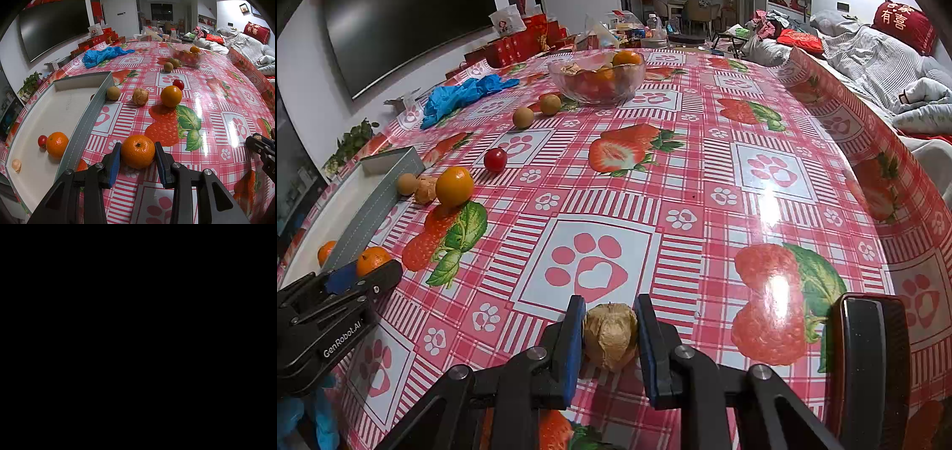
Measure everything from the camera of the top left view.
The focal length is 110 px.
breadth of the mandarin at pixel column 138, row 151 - 0.035 m
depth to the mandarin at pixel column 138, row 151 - 0.098 m
